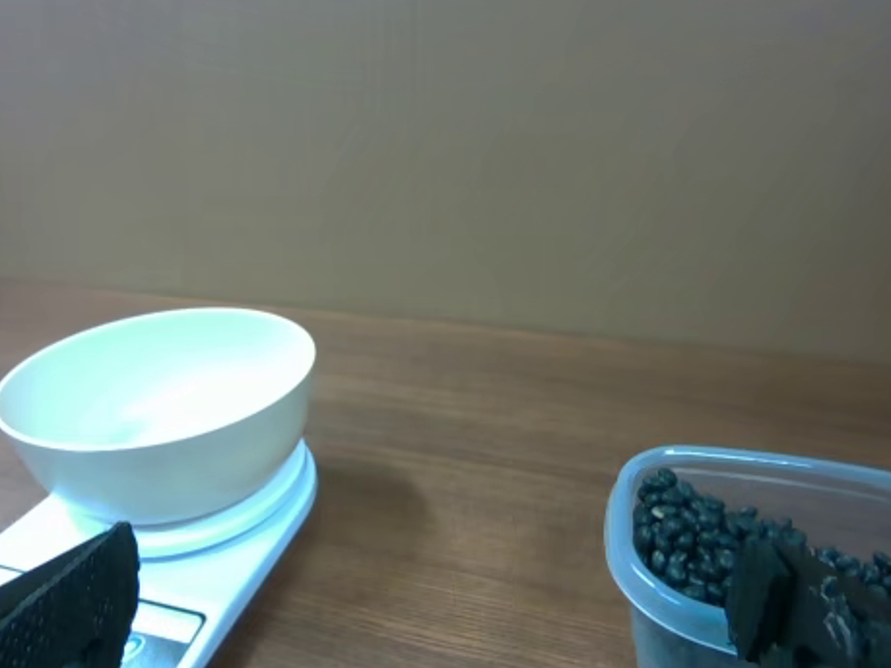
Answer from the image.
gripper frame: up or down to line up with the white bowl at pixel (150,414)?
down

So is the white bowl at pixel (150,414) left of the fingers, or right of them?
left

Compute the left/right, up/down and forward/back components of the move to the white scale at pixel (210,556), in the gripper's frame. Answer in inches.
left: 4.8in; down: 6.5in; forward: 6.8in

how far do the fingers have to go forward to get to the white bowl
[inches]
~10.7in

